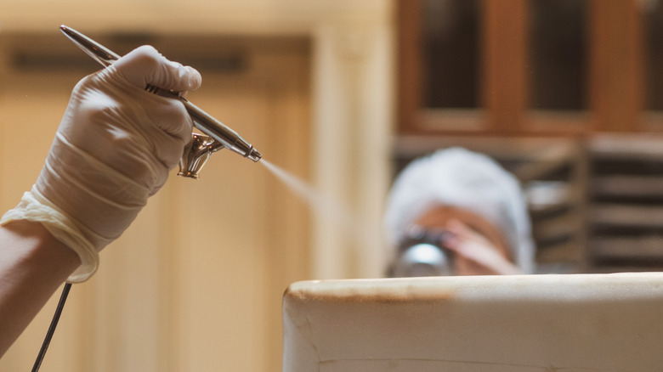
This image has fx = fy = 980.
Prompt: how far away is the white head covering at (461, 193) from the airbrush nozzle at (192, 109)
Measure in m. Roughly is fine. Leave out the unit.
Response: 0.57

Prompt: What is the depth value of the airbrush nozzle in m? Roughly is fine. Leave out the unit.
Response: 0.74

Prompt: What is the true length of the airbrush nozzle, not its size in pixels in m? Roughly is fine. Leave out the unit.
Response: 0.18

